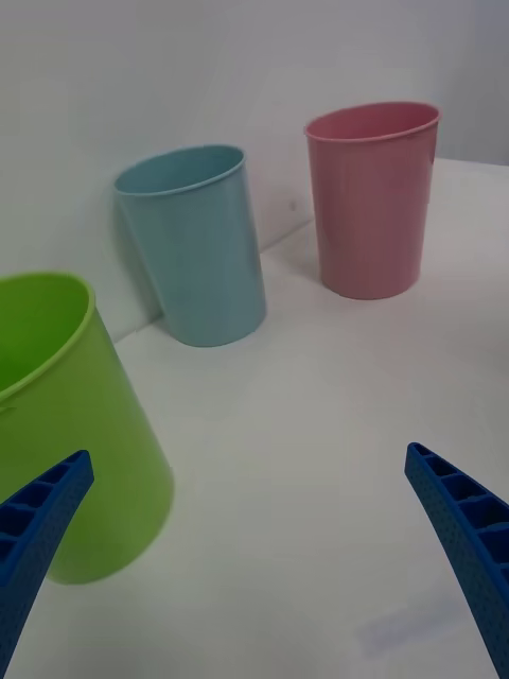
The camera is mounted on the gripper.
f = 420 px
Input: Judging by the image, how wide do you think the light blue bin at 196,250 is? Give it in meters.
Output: 0.153 m
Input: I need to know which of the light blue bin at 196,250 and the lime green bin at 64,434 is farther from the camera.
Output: the light blue bin
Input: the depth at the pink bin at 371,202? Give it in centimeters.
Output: 51.6 cm
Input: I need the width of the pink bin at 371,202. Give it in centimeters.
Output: 14.9 cm
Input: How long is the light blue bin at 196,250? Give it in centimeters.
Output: 26.7 cm
